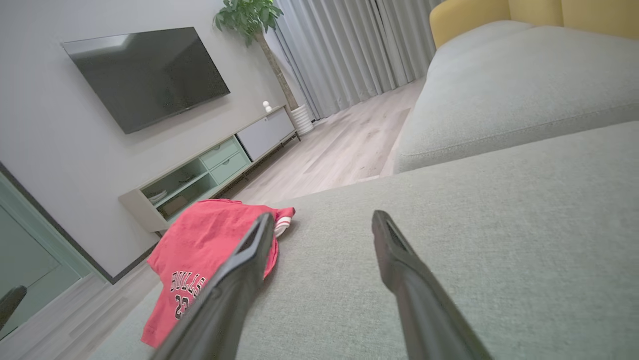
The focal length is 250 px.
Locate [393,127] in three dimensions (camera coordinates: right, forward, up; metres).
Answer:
(0.563, 1.881, 0.556)

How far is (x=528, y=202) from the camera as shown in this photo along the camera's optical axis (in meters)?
0.23

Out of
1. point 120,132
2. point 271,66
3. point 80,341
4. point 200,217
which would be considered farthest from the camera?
point 271,66

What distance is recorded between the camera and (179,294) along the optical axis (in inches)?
12.35

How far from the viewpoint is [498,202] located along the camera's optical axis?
0.803ft

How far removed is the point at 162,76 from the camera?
2121mm

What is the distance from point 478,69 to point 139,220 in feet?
7.38

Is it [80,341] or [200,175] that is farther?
[200,175]

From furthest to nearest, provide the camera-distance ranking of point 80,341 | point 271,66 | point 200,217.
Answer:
point 271,66 > point 80,341 > point 200,217

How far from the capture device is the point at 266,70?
3.29 m

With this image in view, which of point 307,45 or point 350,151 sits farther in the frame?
point 307,45

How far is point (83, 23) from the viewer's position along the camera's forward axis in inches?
69.14

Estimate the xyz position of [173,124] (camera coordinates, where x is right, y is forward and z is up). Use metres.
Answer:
(-1.331, 2.224, 0.691)

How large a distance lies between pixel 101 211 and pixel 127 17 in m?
1.67

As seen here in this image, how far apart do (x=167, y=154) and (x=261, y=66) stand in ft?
5.96

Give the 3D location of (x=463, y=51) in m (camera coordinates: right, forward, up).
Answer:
(0.752, 1.265, 0.777)

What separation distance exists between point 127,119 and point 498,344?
8.037 ft

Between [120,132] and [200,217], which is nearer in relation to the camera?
[200,217]

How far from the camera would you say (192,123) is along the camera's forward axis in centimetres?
236.6

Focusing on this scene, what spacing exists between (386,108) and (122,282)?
8.897ft

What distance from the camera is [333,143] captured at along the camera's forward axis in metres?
2.27

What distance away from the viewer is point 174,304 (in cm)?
31.7
